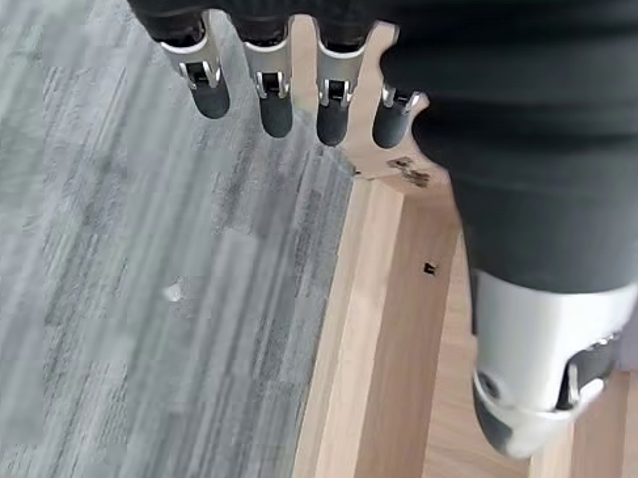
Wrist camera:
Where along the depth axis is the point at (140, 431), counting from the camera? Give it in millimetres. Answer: Roughly 621 mm from the viewpoint.
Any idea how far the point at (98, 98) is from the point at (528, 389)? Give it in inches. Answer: Roughly 26.0 in in a straight line.
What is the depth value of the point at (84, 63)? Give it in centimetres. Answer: The depth is 57.1 cm.
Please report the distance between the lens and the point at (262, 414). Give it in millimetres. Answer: I'd say 777 mm.
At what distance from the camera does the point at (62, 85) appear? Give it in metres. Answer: Roughly 0.552 m.
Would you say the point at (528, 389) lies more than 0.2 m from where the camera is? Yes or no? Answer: no
